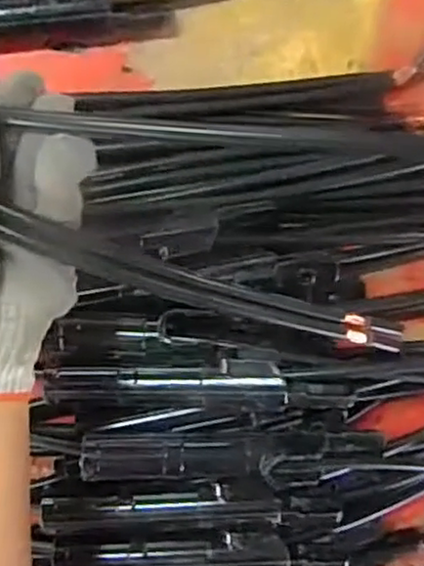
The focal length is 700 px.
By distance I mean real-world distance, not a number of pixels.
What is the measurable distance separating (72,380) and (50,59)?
0.223 metres

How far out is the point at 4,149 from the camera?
0.333 metres

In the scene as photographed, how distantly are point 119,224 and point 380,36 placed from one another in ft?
0.801

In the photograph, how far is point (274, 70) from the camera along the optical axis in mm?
526

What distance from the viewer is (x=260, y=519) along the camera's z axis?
1.432 ft

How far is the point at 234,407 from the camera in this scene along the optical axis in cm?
43.0

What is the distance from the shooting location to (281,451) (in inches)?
16.91

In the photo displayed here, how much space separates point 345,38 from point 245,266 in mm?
197

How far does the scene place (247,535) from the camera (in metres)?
0.442

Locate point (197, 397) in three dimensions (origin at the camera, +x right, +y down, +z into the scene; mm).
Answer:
(-9, 71, 424)

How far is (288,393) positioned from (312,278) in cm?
8.7

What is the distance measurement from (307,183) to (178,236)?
10.5cm

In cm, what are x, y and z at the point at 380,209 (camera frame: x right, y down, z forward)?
(12.5, -5.3, 52.5)

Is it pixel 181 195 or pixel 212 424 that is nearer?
pixel 212 424

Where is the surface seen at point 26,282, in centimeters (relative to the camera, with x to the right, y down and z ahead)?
(-9.1, 0.0, 34.0)

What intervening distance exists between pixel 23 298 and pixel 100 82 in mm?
228

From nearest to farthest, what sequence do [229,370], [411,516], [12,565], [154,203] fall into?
[12,565], [229,370], [154,203], [411,516]

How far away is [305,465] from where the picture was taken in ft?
1.438

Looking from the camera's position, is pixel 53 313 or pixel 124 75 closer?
pixel 53 313

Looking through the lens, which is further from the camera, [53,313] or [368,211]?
[368,211]

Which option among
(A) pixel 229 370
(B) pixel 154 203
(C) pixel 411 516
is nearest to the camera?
(A) pixel 229 370

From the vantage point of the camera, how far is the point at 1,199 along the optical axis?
0.341 meters

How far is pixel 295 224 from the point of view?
1.685 feet
